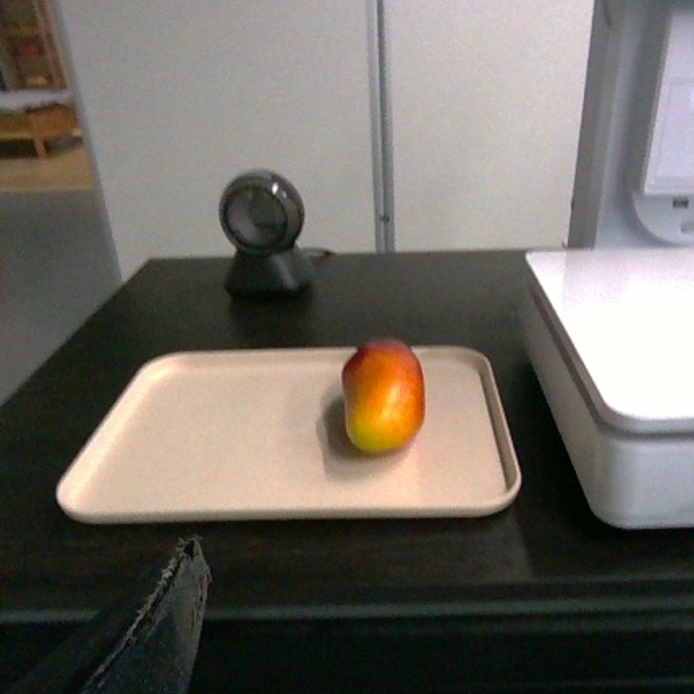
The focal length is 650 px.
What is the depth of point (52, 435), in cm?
50.1
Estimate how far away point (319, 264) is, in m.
0.832
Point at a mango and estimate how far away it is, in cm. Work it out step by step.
Position in the image: (382, 397)
Endpoints: (344, 399), (426, 395)
Size in pixels = sqrt((426 - 344)^2 + (399 - 395)^2) = 82 px
Physical size ≈ 5.8 cm
Distance = focal length * physical size / size in pixels = 650 * 5.8 / 82 = 46.0 cm
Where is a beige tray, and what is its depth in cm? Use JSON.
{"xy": [194, 461], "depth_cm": 46.6}
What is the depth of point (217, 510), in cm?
40.8
